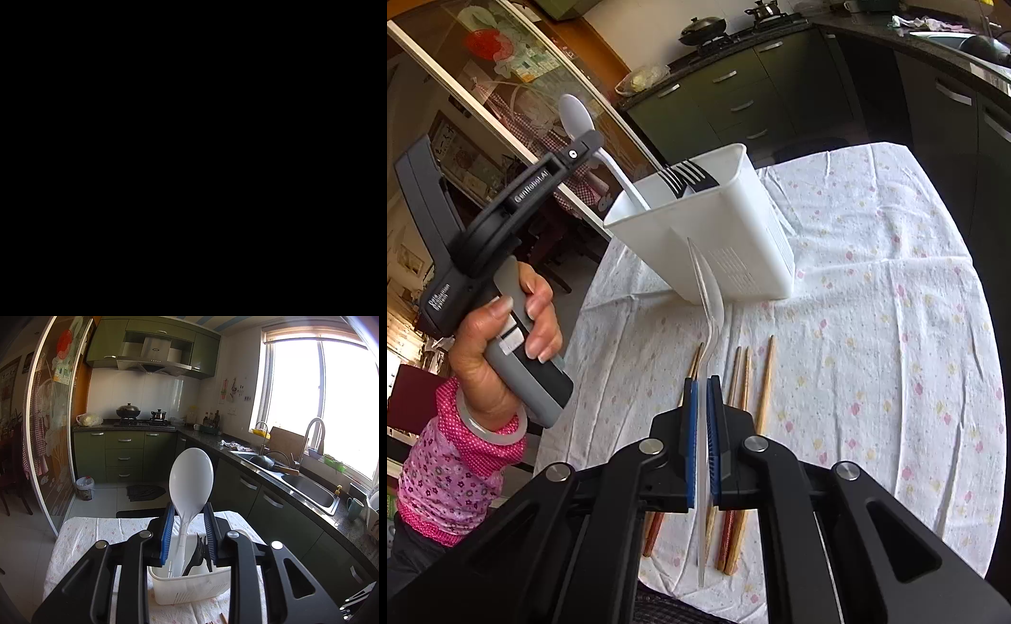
**Question:** For the log: distance between the sink at 305,486 and the white rice spoon at 190,482?
**Answer:** 3.3 feet.

**Question:** From the camera, how far is point 251,448?
**Answer:** 4.2 feet.

**Question:** What is the true 3D distance from the white utensil caddy at 189,586 to the bin at 85,487?
**Answer:** 5.4 feet.

**Question:** Which one is closer to the lens, the sink at 305,486 or the white utensil caddy at 189,586, in this image?
**Answer:** The white utensil caddy.

**Question:** Estimate how far from the lens the bin at 85,487 is.
**Answer:** 4.3 feet.

